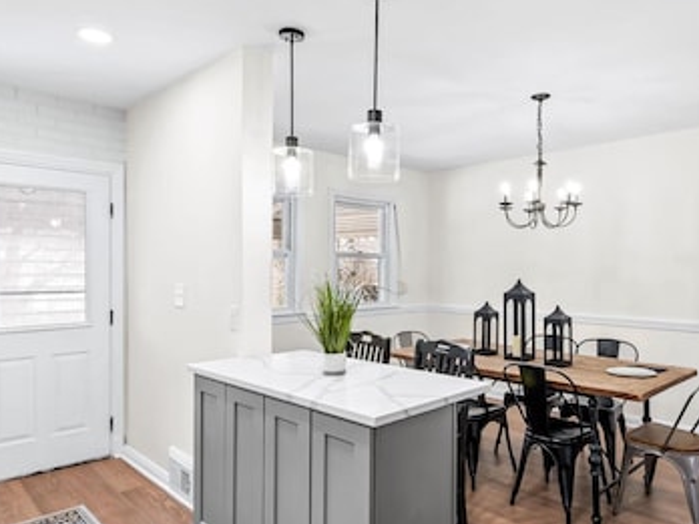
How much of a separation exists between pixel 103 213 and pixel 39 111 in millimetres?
749

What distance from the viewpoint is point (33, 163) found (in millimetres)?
3895

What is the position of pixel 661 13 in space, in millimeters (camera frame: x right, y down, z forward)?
(1426, -1131, 2423)

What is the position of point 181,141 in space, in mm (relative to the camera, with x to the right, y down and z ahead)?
(-998, -728, 3542)

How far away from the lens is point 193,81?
343 cm

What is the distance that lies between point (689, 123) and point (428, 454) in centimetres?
371

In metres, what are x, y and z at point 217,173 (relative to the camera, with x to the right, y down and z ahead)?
(-0.70, -0.48, 3.15)

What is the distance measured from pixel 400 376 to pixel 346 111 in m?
2.48

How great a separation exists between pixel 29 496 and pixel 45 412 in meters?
0.59

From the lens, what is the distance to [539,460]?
12.8 ft

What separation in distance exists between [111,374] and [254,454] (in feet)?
7.43

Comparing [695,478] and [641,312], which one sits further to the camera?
[641,312]

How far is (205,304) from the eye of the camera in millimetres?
3236

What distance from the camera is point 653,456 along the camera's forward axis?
3027mm

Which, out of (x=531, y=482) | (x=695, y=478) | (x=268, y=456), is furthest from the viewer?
(x=531, y=482)

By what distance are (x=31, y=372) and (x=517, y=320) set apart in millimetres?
3285

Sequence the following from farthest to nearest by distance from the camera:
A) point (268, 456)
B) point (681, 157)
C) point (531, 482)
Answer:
point (681, 157), point (531, 482), point (268, 456)

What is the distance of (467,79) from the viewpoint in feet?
11.2

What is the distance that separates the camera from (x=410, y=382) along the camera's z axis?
2215 mm

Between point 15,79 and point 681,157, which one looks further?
point 681,157

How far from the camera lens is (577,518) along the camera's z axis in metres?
2.96

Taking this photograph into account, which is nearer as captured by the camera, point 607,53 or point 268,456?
point 268,456

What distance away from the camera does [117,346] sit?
13.7 ft
